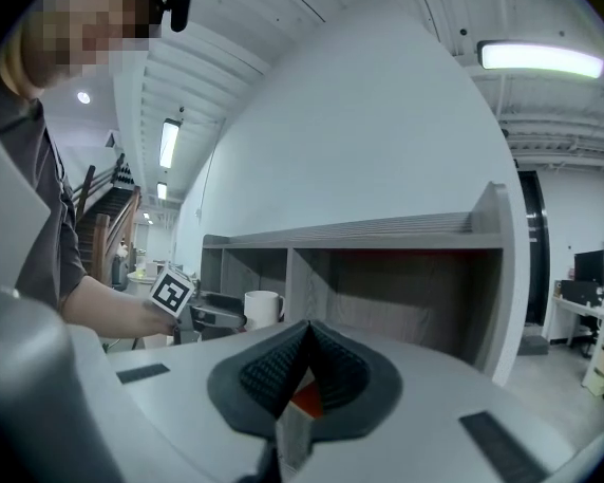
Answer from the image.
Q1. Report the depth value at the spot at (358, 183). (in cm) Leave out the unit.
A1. 33.8

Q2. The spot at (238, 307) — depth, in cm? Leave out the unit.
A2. 32.4

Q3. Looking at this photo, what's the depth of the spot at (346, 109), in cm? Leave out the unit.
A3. 38.1

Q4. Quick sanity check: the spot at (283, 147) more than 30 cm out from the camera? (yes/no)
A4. Yes.

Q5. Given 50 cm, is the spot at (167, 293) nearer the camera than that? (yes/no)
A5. Yes.

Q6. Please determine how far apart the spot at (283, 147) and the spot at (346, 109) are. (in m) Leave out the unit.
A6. 0.286

